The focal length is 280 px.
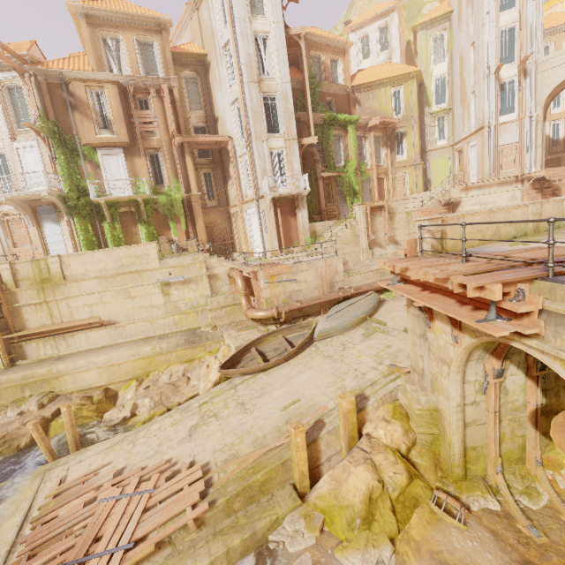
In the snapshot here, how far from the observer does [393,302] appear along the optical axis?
1725 centimetres

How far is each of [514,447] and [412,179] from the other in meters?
26.8

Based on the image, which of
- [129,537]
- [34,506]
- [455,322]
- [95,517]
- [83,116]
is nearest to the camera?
[455,322]

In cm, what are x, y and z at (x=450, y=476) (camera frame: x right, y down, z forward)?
(480, 554, 807)

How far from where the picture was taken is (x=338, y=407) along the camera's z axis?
9000 millimetres

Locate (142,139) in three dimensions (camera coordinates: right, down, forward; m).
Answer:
(-10.42, -10.62, 21.05)

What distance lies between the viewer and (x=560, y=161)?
30.4 m

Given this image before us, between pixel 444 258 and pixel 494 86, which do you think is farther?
pixel 494 86

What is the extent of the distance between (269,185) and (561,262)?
17060 millimetres

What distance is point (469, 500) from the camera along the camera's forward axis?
7.55 m

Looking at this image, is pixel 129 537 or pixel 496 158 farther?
pixel 496 158

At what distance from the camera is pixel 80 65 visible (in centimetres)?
1908

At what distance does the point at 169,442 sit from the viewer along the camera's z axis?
10758mm

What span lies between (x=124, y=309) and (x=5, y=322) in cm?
597

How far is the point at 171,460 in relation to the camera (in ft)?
32.4

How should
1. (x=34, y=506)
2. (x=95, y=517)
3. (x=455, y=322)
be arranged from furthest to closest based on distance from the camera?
(x=34, y=506) > (x=95, y=517) > (x=455, y=322)

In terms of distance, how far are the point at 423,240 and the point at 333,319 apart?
7049 millimetres

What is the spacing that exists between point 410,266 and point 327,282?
10.0 metres

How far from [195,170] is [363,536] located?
2533 centimetres

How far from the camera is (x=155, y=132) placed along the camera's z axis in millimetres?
21469

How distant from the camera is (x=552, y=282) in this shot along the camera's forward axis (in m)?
4.49

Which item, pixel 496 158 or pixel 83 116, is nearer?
pixel 83 116

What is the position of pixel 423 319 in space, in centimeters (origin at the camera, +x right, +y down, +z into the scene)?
(408, 106, 819)
